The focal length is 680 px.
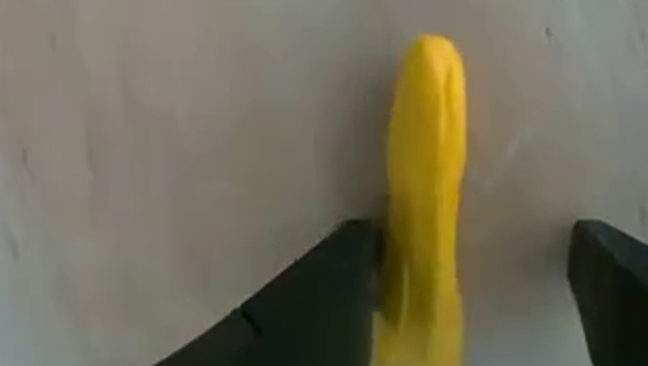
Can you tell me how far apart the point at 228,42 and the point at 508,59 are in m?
0.041

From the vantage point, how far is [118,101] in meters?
0.108

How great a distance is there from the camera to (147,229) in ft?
0.369

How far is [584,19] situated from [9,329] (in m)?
0.103

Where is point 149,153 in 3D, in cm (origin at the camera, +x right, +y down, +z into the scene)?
(-2.6, -0.5, 10.9)

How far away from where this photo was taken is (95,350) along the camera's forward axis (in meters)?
0.119

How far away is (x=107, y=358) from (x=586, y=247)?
3.10 inches

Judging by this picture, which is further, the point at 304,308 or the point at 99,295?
the point at 99,295

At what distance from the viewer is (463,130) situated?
0.095 m

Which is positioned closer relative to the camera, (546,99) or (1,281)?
(546,99)

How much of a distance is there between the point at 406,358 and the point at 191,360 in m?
0.044

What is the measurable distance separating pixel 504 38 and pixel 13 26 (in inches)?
2.90

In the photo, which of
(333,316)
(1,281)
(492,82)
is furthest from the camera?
(1,281)

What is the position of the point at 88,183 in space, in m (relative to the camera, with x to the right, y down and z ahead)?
(-0.036, 0.000, 0.112)

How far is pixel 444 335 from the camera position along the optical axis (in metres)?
0.102

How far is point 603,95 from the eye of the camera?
9.4 cm

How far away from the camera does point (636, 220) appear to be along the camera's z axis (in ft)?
0.321

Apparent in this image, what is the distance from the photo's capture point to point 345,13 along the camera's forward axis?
0.099 m

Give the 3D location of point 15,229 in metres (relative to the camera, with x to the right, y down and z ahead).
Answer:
(-0.048, 0.007, 0.117)

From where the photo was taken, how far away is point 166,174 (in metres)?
0.110

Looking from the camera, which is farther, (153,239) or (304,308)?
(153,239)

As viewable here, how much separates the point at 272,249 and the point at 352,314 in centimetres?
2.8

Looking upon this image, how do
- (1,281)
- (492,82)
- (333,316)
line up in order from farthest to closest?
(1,281), (492,82), (333,316)
